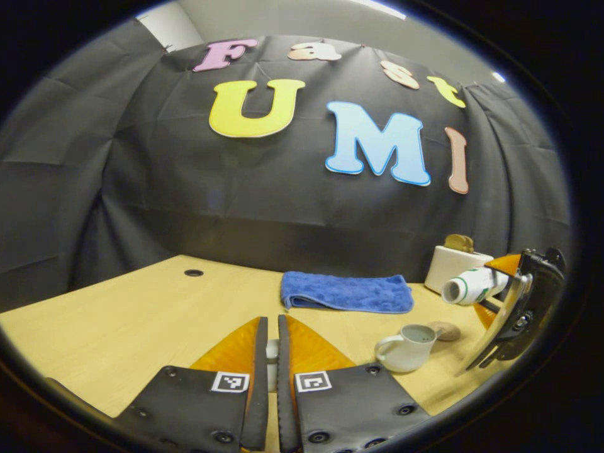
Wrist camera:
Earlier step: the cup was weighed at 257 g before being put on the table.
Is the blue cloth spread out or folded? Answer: It is folded into a long, flat bundle.
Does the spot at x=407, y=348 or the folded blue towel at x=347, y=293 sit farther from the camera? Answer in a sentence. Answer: That's the folded blue towel.
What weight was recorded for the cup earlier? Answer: 257 g
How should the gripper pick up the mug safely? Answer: Grip it gently by the handle or sides and keep it upright so that nothing spills.
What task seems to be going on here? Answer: Two grippers seem to be handling items on a table, with the one on the right holding a white cylindrical object.
